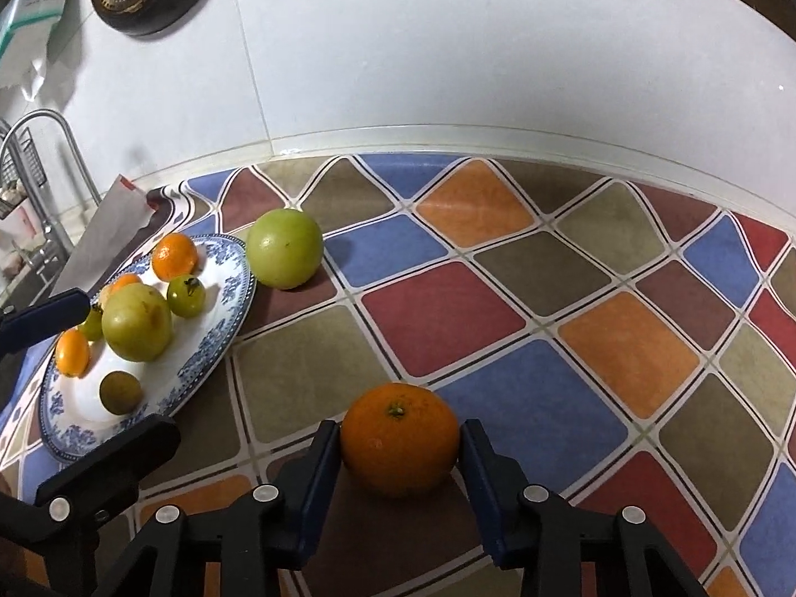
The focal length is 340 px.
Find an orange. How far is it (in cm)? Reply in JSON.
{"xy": [399, 438], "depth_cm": 10.0}
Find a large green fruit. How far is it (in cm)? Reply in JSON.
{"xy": [136, 323], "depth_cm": 15.4}
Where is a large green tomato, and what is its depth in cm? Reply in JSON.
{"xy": [285, 248], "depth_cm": 18.4}
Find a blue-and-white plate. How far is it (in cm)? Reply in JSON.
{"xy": [228, 309], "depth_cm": 18.7}
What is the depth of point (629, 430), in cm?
12.3
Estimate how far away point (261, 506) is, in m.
0.070
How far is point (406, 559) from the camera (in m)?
0.104
